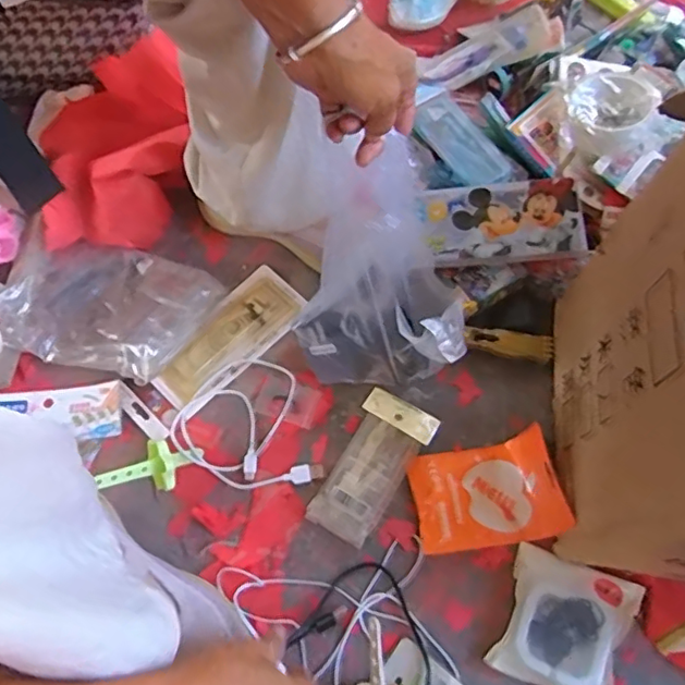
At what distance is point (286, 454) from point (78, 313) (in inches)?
10.18

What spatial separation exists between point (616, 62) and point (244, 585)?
67.3 cm

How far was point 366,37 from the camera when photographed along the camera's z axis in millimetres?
356

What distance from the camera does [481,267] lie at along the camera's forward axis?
0.61 meters

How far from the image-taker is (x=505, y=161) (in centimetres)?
65.2

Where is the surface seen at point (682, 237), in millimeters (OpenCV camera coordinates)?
(220, -68, 392)

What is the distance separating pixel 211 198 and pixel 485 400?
1.106 ft

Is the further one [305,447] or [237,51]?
[305,447]

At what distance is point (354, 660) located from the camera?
48.9cm

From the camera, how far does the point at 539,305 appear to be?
620mm

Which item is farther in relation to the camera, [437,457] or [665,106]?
[437,457]

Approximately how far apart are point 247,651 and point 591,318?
376 millimetres

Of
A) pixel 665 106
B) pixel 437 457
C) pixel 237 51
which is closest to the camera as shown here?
pixel 237 51

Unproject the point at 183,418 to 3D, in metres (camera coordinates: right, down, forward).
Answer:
(-0.151, 0.073, 0.575)

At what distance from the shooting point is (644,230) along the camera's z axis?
0.45 metres

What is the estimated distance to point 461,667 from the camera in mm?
486

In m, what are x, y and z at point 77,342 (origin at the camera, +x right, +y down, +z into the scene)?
(-0.256, 0.000, 0.584)

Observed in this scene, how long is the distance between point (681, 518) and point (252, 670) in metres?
0.28

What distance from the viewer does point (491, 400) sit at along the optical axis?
0.59 meters

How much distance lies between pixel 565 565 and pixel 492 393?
0.17 metres

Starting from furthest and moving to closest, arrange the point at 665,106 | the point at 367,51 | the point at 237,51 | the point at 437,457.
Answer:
the point at 437,457, the point at 665,106, the point at 237,51, the point at 367,51

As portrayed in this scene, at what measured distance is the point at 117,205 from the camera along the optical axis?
2.076 ft

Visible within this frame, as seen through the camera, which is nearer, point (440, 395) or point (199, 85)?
point (199, 85)
